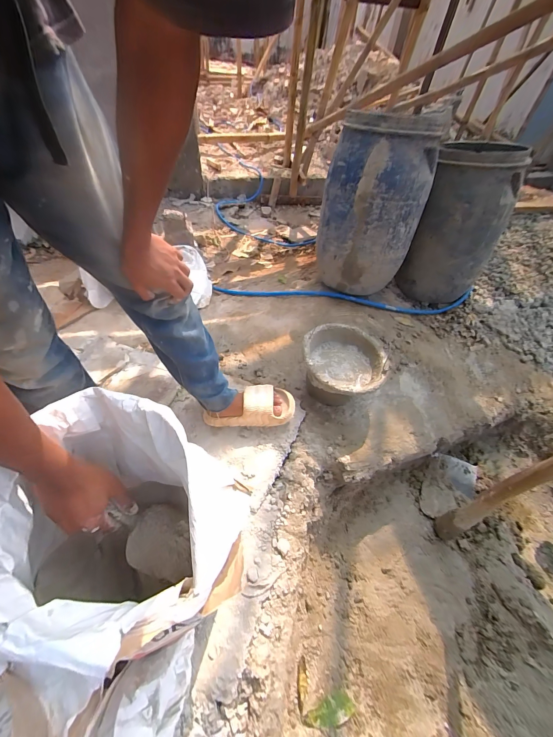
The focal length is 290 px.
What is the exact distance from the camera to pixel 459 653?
0.736 meters

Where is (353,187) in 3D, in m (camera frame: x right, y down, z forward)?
(0.257, -0.605, 0.981)

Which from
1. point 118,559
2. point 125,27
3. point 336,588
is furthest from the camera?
point 336,588

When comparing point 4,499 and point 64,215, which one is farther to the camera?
point 64,215

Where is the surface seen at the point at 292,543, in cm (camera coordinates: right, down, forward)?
(3.7, 41.2, 69.2)

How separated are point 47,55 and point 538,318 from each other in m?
1.504

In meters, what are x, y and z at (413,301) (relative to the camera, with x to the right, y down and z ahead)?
(0.642, -0.316, 1.376)

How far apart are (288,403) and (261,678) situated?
54.7cm

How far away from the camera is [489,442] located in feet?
3.508

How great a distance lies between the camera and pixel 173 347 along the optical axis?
674mm

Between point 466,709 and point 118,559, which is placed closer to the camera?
point 118,559

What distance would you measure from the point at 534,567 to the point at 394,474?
413 mm

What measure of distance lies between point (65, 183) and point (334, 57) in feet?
7.359

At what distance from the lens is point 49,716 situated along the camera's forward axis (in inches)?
10.10

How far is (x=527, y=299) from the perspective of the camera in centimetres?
117.4

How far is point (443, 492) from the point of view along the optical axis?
0.961 metres

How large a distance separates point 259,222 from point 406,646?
244.6 cm

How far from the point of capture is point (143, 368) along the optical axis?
1021 mm

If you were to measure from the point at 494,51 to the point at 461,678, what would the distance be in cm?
289.6

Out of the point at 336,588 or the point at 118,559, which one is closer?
the point at 118,559

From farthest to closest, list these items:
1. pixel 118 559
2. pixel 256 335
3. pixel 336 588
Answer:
1. pixel 256 335
2. pixel 336 588
3. pixel 118 559

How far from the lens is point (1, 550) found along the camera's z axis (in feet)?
1.017

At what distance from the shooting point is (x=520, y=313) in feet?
3.834
